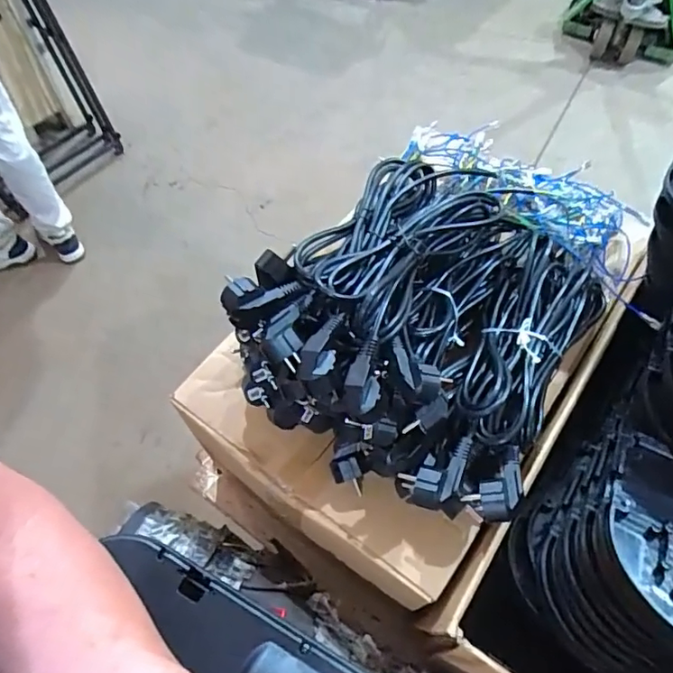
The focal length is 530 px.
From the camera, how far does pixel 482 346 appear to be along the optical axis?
1.768ft

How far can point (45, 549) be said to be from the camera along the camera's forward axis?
0.378 metres

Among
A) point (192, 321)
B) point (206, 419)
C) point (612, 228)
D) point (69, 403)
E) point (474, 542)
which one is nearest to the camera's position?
point (474, 542)

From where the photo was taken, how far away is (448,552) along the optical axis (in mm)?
495

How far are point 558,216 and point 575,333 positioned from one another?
16.4 cm

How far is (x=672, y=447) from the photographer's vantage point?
0.460m

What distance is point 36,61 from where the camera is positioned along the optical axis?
6.724ft

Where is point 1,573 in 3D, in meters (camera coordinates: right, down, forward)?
(-0.228, 0.161, 0.360)

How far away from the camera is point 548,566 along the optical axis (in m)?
0.477

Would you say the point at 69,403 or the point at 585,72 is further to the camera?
the point at 585,72

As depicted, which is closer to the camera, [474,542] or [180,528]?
[474,542]

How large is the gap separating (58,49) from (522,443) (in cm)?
230.4

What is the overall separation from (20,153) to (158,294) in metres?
0.583

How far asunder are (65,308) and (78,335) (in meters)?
0.122

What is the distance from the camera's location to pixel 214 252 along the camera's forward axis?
198.9cm

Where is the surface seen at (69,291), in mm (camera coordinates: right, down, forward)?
(-933, -156, 1845)

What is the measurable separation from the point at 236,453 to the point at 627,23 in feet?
7.893

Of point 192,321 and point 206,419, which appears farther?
point 192,321

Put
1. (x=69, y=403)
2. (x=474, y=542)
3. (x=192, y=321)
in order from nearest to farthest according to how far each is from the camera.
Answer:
(x=474, y=542) → (x=69, y=403) → (x=192, y=321)

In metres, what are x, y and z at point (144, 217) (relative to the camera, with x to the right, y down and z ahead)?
(-0.745, -0.461, 2.055)

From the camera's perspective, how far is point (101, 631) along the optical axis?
37.1 centimetres

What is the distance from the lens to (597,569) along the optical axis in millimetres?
417

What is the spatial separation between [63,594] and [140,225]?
6.040ft
